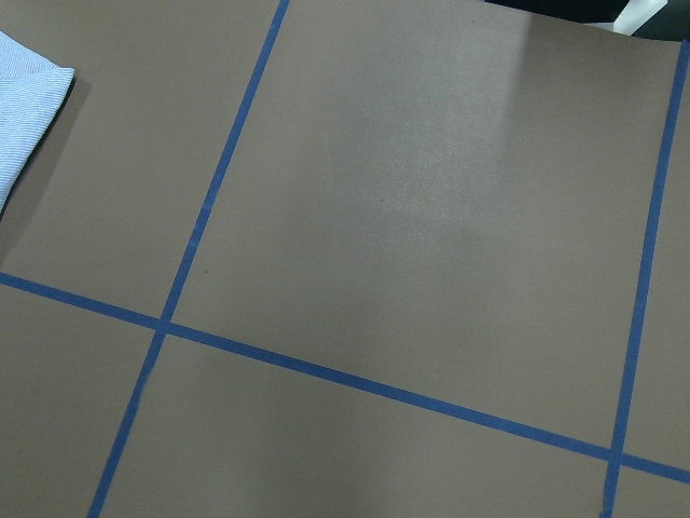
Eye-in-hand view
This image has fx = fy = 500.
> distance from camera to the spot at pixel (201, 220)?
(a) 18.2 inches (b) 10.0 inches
(a) 18.2 inches
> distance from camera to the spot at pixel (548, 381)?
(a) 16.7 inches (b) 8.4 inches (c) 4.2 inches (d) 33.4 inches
(a) 16.7 inches
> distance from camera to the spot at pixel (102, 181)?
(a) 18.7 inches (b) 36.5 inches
(a) 18.7 inches
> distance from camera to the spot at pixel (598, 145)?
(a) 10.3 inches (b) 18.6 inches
(b) 18.6 inches
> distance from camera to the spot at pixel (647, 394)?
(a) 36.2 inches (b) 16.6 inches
(b) 16.6 inches
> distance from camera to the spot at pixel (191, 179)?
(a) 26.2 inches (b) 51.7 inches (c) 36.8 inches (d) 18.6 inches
(d) 18.6 inches
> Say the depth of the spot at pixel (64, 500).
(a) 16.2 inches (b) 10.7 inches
(a) 16.2 inches
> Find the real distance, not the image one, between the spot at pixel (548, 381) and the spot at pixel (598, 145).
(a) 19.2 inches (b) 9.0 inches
(b) 9.0 inches
